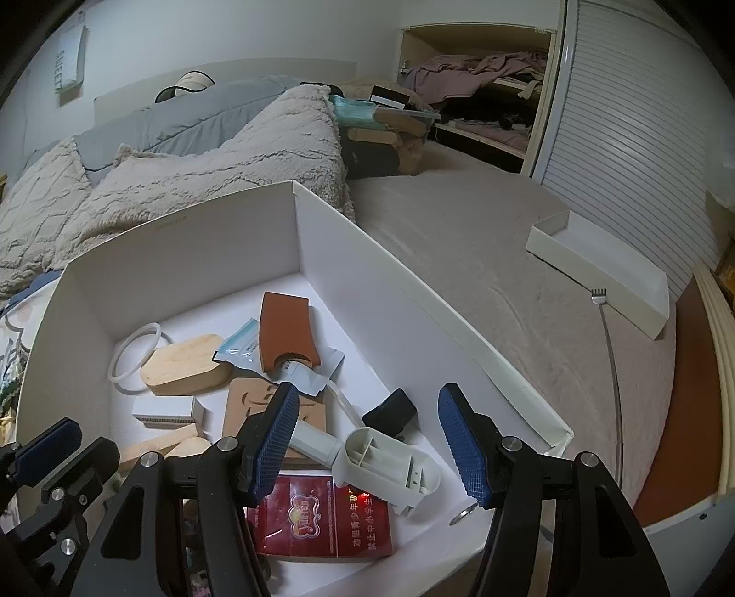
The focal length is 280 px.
depth of pixel (436, 241)
Give it in centimetres. Digits only. -> 44.5
What is the distance between the camera and pixel (329, 405)? Give it in centimetres. Digits only. -> 21.0
Find the real distance, not the image one, between pixel (308, 557) and pixel (479, 112). Give it in centimetres. Digits only. -> 137.7
depth of pixel (518, 452)
Give it in centimetres. Digits only. -> 6.9
Estimate how far from the lens pixel (308, 557) is. Give it in centimetres. Digits only. -> 11.8
How far off is pixel (479, 112) from whoever took this picture? Give it in centimetres. Digits only. -> 91.3
